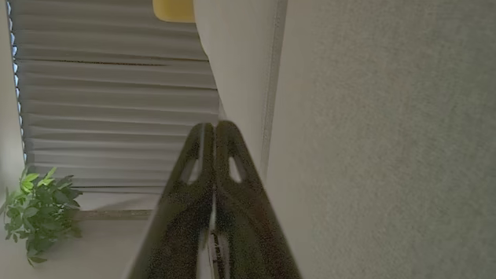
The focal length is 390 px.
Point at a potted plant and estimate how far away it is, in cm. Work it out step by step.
Position in the image: (41, 207)
Opposite edges: (6, 236), (76, 189)
Apparent size = sqrt((76 - 6)^2 + (236 - 189)^2) = 84 px
Real size ≈ 72.8 cm
Distance = focal length * real size / apparent size = 390 * 72.8 / 84 = 338.0 cm
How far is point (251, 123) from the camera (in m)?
0.73
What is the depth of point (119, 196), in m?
4.40
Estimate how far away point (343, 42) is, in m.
0.26
